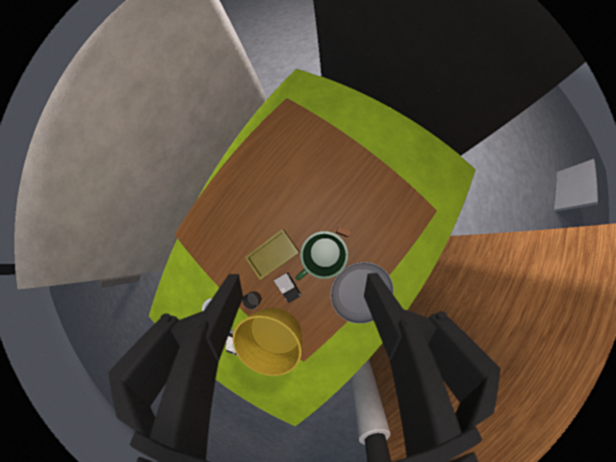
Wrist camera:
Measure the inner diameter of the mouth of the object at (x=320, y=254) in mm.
68 millimetres
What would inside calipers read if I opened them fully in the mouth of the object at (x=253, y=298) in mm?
32 millimetres
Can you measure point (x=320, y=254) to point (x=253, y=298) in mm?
168 millimetres
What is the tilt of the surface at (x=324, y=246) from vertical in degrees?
90°
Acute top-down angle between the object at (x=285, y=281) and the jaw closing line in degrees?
58°
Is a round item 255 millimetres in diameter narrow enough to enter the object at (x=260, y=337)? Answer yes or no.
no
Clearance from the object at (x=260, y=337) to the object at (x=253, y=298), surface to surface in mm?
7 millimetres
